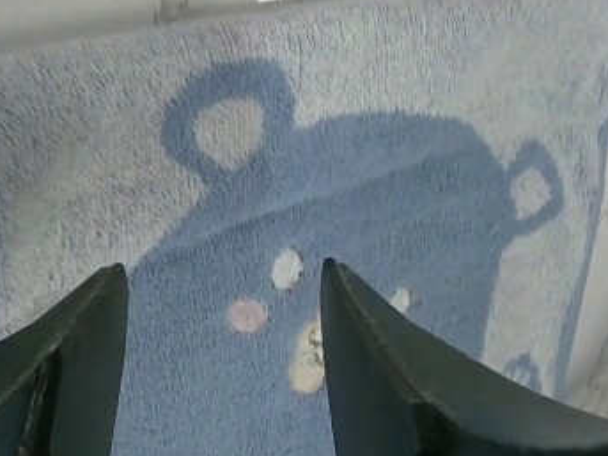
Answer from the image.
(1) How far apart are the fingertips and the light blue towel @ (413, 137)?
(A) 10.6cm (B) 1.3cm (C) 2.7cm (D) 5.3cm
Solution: A
